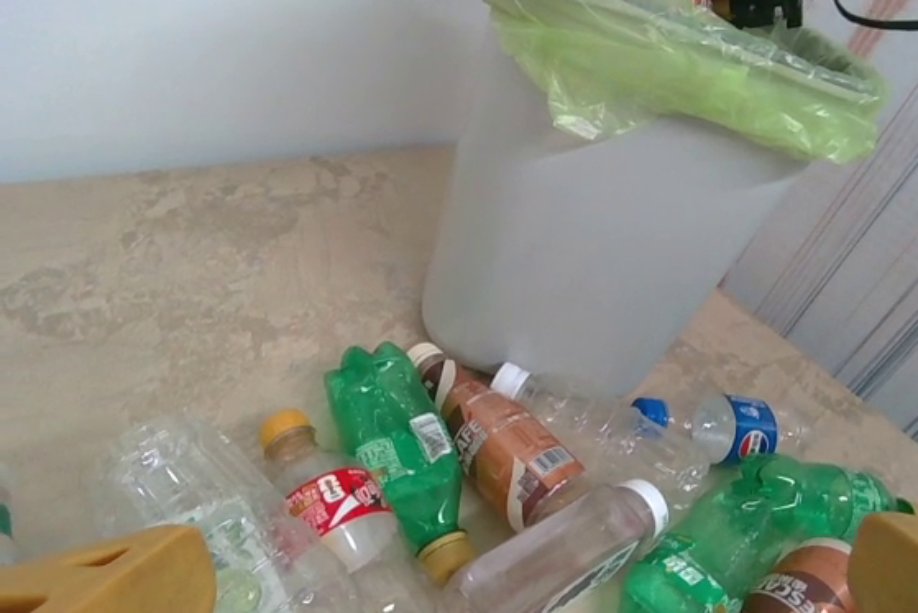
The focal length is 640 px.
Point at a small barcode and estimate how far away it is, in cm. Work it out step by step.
Location: (429, 431)
Endpoints: (421, 416), (441, 453)
Span in pixels = sqrt((441 - 421)^2 + (453 - 416)^2) = 42 px
Real span ≈ 2.7 cm
Depth = focal length * real span / span in pixels = 640 * 2.7 / 42 = 41.1 cm
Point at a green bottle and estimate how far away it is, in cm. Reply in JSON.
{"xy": [683, 592], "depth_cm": 36.8}
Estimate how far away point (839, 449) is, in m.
0.61
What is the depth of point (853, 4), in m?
0.67
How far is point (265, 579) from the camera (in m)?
0.26
